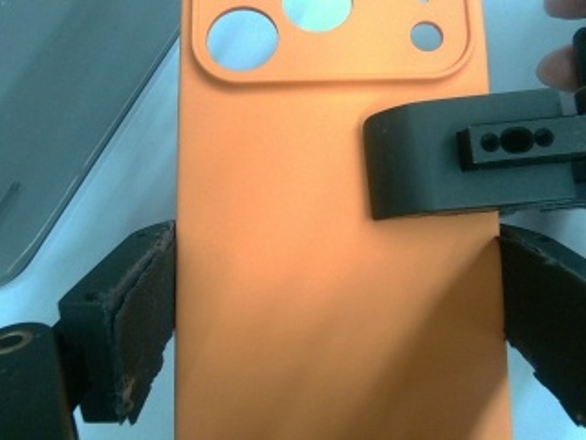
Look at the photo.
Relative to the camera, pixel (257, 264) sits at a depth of 82 mm.
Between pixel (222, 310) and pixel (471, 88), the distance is 70 mm.
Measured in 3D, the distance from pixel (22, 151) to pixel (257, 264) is 121 mm.
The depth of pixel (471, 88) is 84 mm.
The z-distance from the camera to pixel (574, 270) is 66 mm.
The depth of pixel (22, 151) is 150 mm.
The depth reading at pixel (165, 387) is 142 mm.
